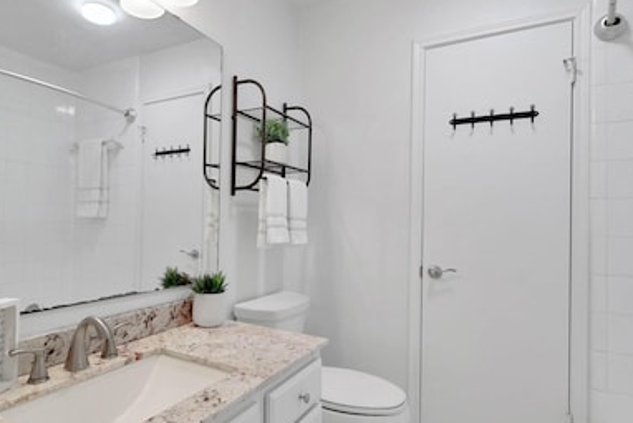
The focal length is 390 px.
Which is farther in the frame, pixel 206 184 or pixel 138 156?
pixel 206 184

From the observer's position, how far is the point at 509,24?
1.92m

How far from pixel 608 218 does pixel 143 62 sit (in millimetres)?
1913

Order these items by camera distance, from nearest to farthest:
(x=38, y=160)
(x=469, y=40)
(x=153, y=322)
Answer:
1. (x=38, y=160)
2. (x=153, y=322)
3. (x=469, y=40)

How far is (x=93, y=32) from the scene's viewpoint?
121 centimetres

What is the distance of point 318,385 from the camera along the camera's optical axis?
134 cm

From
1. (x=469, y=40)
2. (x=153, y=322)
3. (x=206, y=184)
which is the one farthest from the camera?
(x=469, y=40)

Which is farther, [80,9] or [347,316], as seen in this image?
[347,316]

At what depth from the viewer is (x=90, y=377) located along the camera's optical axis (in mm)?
962

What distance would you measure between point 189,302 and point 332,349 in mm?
982

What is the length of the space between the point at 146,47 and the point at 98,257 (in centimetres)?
75

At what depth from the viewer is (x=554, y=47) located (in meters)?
1.85

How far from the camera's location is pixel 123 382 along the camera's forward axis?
1.05 meters

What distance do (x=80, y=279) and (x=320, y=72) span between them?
5.60 feet

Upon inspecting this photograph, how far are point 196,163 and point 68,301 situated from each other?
0.70m

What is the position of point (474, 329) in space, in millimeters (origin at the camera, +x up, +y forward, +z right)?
(-565, 1916, 734)

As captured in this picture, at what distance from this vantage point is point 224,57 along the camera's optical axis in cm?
172

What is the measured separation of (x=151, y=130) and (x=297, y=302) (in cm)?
103

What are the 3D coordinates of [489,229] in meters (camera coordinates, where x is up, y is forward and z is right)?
(-0.09, 1.92, 0.79)

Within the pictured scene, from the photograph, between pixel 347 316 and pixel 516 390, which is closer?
pixel 516 390

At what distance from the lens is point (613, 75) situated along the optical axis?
1.73 m

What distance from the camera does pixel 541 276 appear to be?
1825 mm

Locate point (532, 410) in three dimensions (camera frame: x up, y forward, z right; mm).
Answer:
(-890, 1804, 944)
